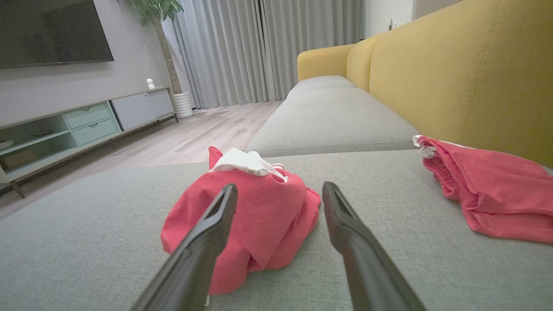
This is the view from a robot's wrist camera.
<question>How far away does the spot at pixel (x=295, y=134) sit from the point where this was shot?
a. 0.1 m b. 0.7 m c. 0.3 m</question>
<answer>b. 0.7 m</answer>
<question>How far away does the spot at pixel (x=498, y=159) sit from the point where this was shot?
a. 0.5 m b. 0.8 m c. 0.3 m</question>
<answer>c. 0.3 m</answer>
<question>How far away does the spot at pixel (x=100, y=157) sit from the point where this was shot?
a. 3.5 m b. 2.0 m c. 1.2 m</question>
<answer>b. 2.0 m</answer>
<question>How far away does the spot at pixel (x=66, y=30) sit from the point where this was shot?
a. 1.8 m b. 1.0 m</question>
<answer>a. 1.8 m</answer>
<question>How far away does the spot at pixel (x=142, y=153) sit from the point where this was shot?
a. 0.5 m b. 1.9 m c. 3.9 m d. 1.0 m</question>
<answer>b. 1.9 m</answer>
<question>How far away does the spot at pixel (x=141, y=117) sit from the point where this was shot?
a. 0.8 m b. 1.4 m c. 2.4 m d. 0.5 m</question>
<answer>c. 2.4 m</answer>
